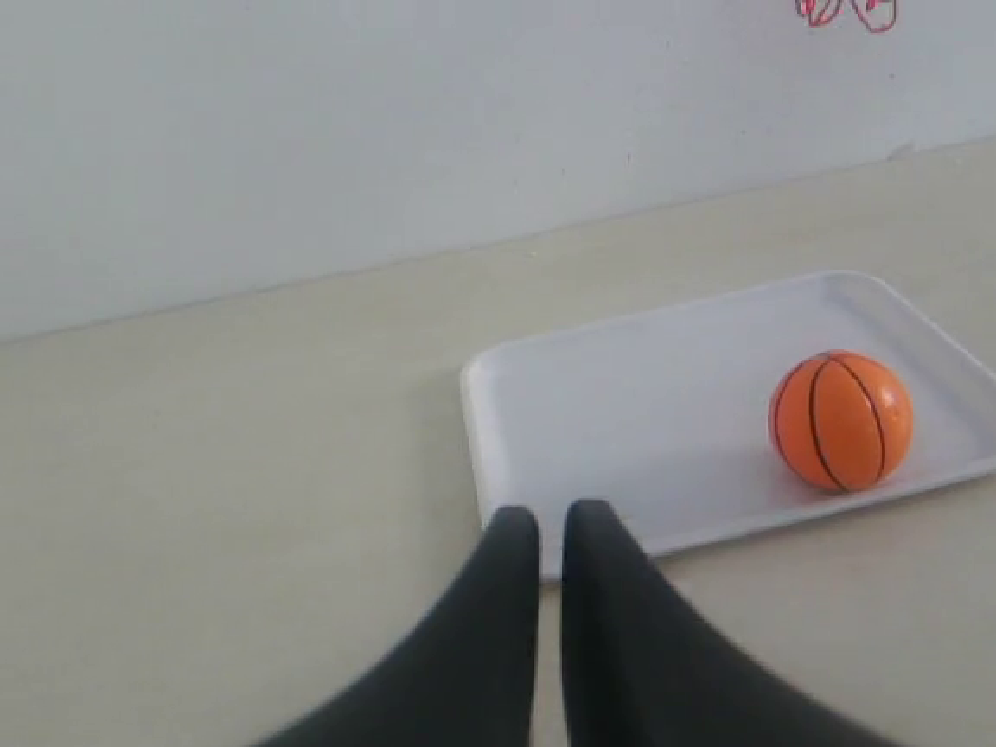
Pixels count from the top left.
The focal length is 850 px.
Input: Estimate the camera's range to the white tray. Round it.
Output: 46 cm
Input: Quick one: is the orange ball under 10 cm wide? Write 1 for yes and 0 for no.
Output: 1
